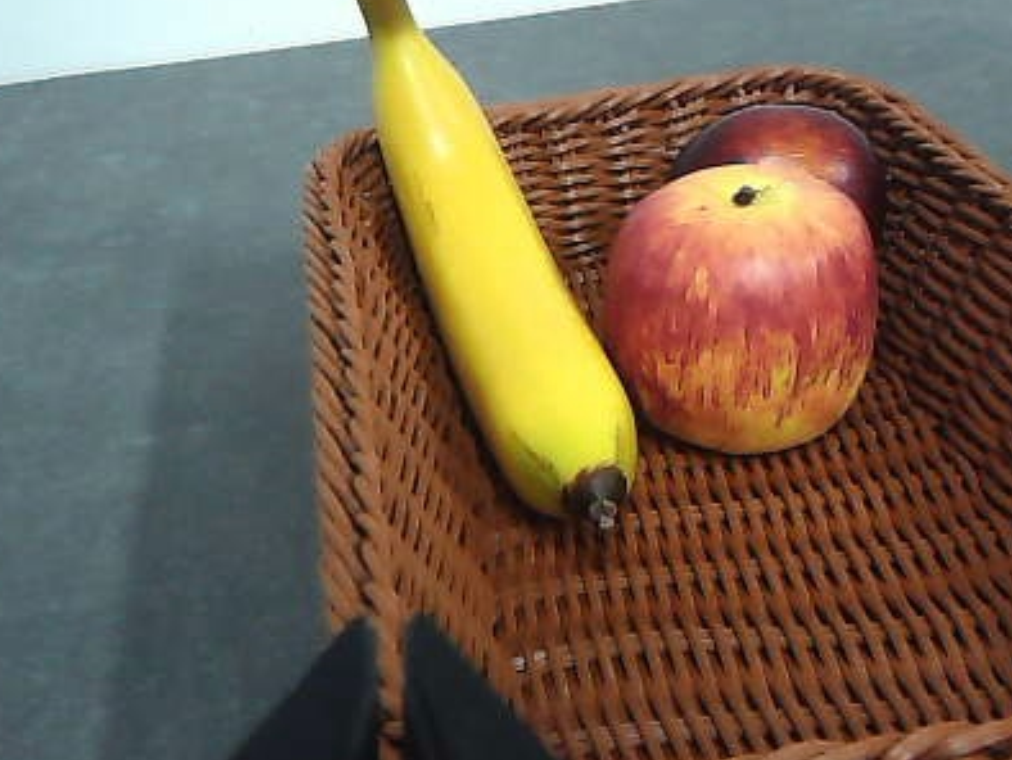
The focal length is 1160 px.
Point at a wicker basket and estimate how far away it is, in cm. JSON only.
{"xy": [900, 638], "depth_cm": 25.9}
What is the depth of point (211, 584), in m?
0.31
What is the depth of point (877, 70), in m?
0.57
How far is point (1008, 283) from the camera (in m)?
0.30
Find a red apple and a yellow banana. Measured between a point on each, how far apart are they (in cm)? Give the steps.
Red apple: pixel (741, 268), depth ~ 28.2 cm
Yellow banana: pixel (530, 358), depth ~ 29.3 cm
Difference in the image plane ~ 5.4 cm
Depth difference = 29.3 - 28.2 = 1.1 cm
Total distance = sqrt(difference in the image plane**2 + depth difference**2) = sqrt(5.4**2 + 1.1**2) = 5.5 cm
